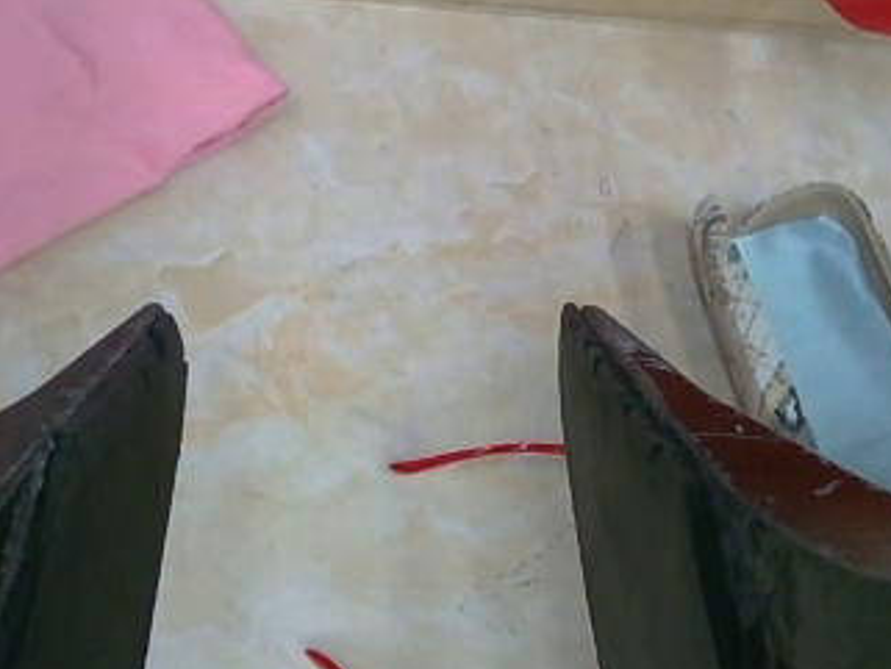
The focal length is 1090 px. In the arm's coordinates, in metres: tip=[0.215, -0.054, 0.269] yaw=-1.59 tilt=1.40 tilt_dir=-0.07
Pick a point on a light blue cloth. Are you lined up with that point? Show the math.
Light blue cloth: at (867, 403)
Going straight down, the gripper lands at: (179, 621)
Offset right in the image ≈ 0.275 m
Offset up in the image ≈ 0.093 m
Image right, in the arm's axes = (cos(yaw), sin(yaw)) = (cos(-1.59), sin(-1.59)) = (-0.019, -1.000)
Image up, in the arm's axes = (-sin(yaw), cos(yaw)) = (1.000, -0.019)
Move = offset right × image right + offset up × image up = 0.275 × (-0.019, -1.000) + 0.093 × (1.000, -0.019) = (0.088, -0.277) m
New position = tip + move = (0.215, -0.054) + (0.088, -0.277) = (0.303, -0.331) m
Distance to move = √(0.088² + (-0.277)²) = 0.291 m
Lined up (within 0.02 m)? 0.291 ≥ 0.02, so no
